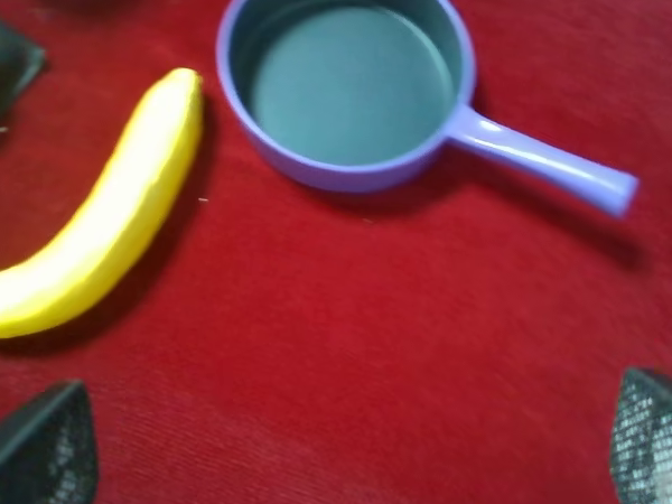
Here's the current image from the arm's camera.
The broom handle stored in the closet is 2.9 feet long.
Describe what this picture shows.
A yellow banana and a small purple pan with a dark inside lie on a red cloth-like surface, with dark gripper tips at the lower corners.
Work out how far the banana near column 96, row 238 is from the spot at pixel column 168, row 160. Reply in plain English.
Going straight from the banana near column 96, row 238 to the spot at pixel column 168, row 160 covers 58 mm.
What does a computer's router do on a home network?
It passes data between the devices in the home and the internet.
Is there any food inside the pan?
No, it's empty.
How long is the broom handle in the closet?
The broom handle is 2.9 feet long.
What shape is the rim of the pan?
Round, like a circle
